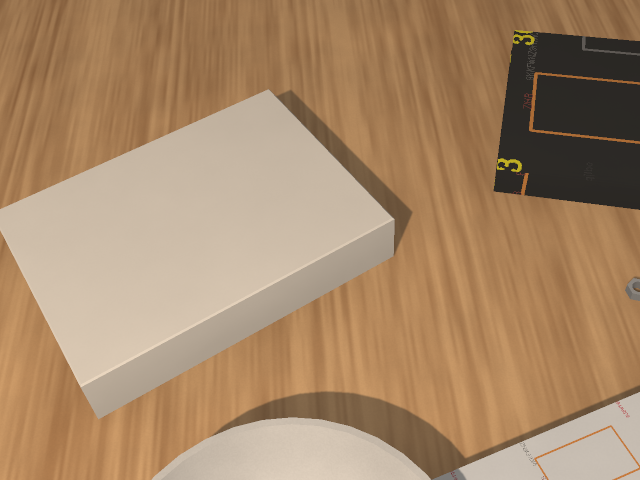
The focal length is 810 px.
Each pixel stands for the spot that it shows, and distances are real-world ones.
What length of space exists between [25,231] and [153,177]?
0.069m

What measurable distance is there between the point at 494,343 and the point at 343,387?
7.5cm

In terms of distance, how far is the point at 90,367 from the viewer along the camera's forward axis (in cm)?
35.2

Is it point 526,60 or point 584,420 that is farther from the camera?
point 526,60

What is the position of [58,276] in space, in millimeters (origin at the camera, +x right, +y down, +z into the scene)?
(-125, 17, 386)

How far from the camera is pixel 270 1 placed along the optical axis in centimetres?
57.7

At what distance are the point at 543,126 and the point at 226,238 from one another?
192 mm

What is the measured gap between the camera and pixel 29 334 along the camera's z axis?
0.403 m

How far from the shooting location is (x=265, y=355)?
388mm

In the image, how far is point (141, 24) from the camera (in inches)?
22.34

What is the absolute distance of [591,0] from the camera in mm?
557

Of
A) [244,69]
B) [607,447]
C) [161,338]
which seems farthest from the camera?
[244,69]

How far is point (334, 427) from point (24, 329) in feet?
0.581

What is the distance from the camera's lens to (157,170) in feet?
1.407

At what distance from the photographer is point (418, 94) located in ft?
1.653

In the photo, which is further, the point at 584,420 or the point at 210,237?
the point at 210,237

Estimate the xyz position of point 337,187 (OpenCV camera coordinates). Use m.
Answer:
(0.009, -0.027, 0.414)
